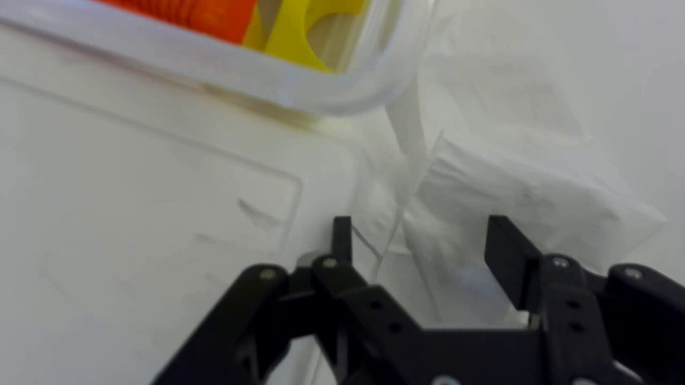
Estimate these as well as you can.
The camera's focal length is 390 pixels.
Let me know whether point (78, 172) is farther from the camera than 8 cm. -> Yes
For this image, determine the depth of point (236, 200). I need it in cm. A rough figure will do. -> About 19 cm
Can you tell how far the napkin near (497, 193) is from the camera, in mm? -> About 170 mm
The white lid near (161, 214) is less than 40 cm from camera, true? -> Yes
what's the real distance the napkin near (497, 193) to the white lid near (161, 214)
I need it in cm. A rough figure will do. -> About 15 cm
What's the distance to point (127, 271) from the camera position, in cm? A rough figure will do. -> About 18 cm
